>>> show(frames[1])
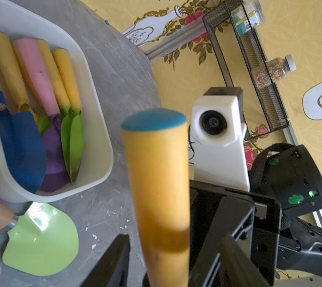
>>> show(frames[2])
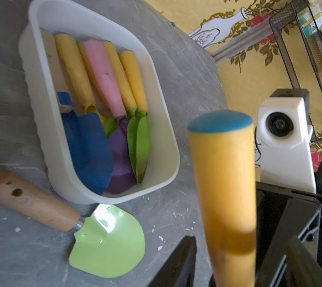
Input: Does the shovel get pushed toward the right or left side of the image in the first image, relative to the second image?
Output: Left.
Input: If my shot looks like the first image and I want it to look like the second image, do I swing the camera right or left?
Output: Left.
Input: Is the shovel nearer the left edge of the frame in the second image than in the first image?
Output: No.
